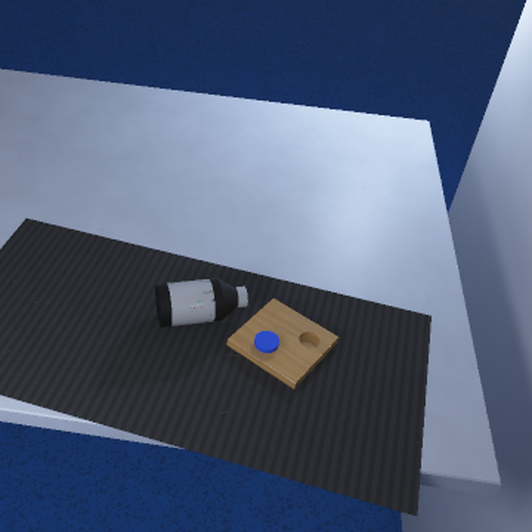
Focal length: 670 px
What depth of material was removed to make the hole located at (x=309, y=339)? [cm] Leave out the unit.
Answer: 0.8
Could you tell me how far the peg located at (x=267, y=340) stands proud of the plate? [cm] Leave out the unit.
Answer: 0.8
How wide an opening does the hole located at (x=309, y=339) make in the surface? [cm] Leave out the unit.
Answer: 3.0
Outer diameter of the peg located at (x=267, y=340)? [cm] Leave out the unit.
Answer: 3.5
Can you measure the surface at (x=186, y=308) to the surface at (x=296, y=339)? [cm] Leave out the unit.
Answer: 16.0
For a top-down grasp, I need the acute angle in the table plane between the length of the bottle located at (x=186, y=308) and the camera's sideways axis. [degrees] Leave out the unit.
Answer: 15
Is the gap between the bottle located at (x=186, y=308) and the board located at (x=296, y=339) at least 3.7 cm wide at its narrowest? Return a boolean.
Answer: False
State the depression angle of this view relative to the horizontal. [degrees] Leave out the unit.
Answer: 42
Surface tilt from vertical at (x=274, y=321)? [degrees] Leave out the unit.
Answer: 90
